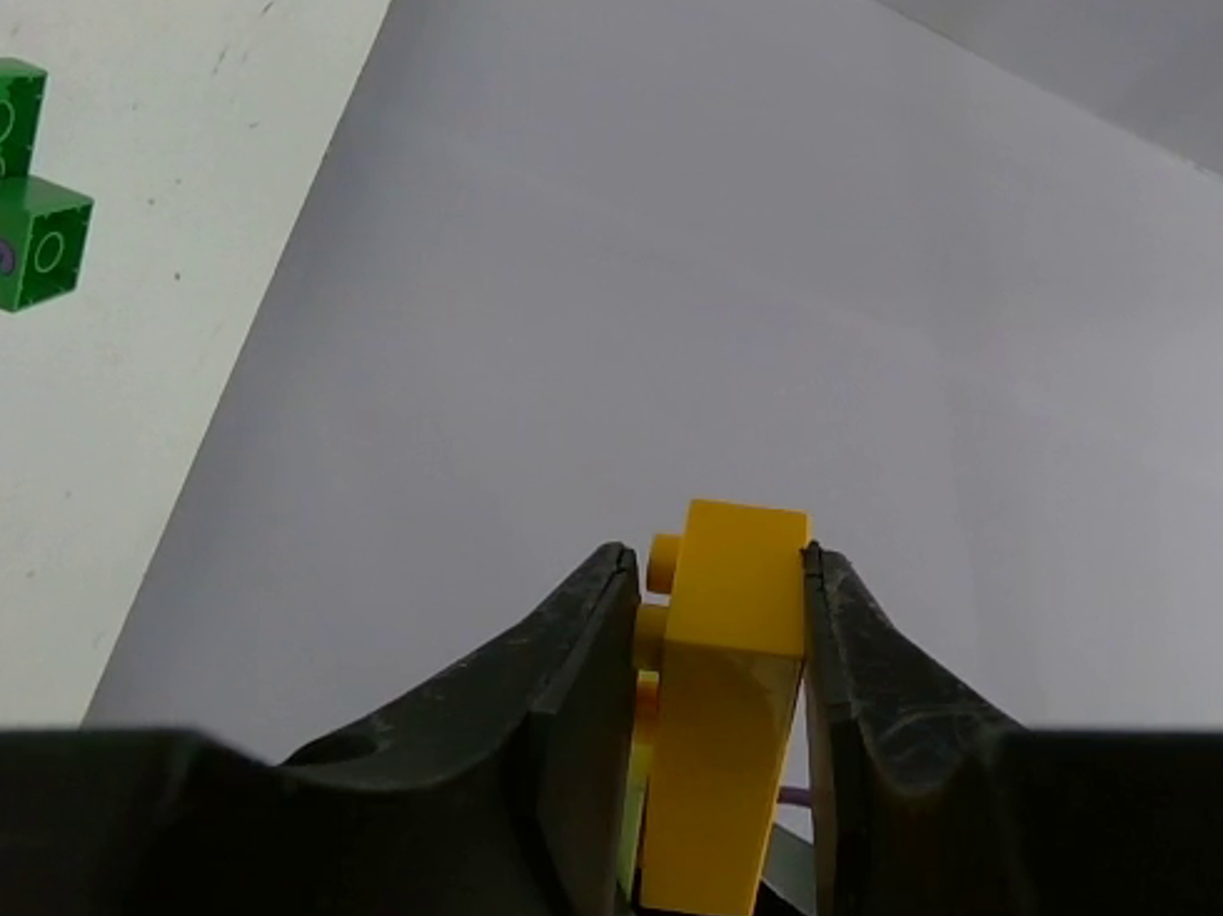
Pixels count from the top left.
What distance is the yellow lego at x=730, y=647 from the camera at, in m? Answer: 0.129
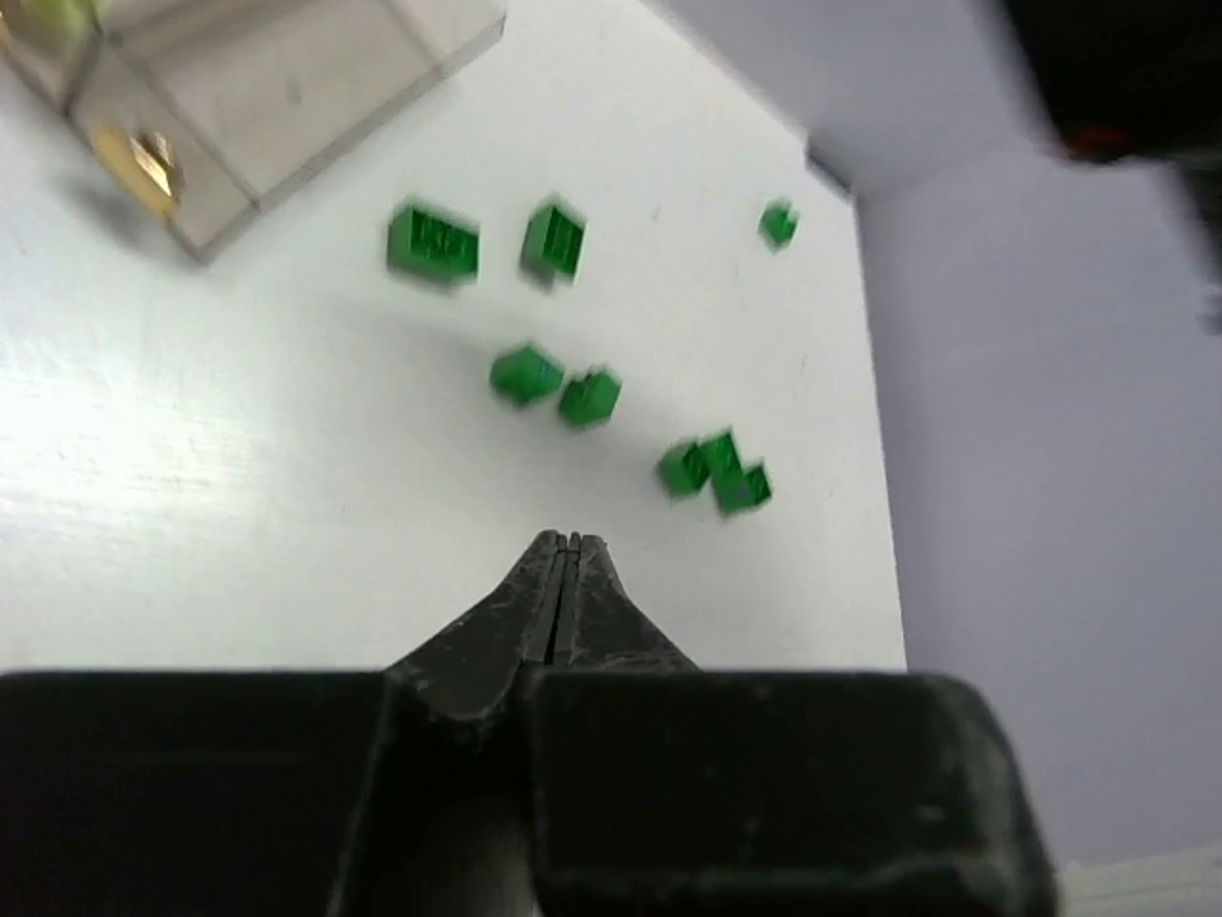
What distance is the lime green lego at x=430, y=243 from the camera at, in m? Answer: 0.429
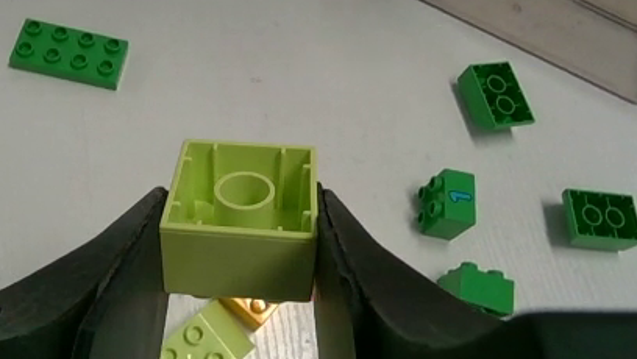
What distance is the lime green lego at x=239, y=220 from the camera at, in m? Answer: 0.128
